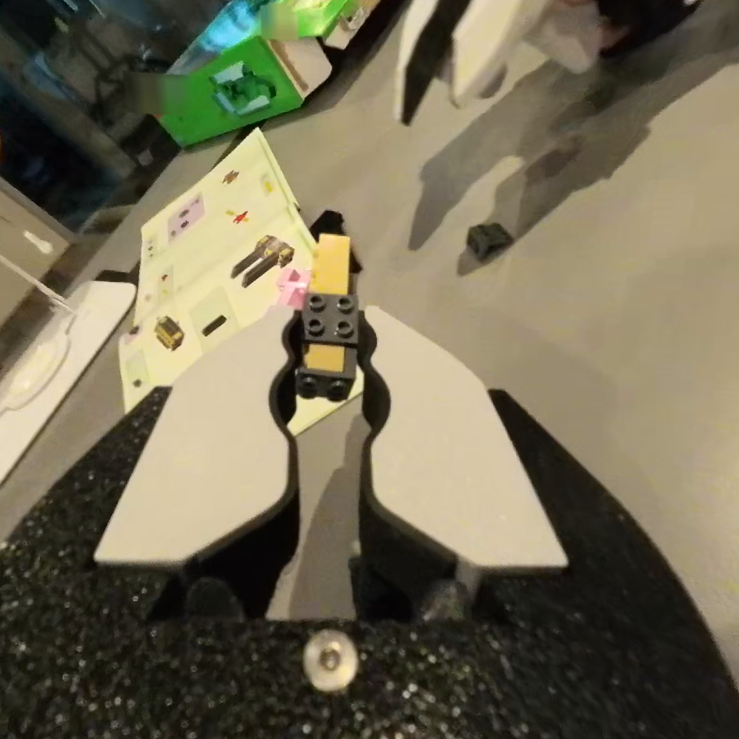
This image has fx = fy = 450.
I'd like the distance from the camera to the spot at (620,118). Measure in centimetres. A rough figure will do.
23
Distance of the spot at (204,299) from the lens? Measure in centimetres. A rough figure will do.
31
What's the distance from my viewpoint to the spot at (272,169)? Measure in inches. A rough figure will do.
16
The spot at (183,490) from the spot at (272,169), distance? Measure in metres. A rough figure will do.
0.40
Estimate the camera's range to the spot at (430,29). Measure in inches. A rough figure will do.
8
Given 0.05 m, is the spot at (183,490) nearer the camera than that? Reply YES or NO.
NO
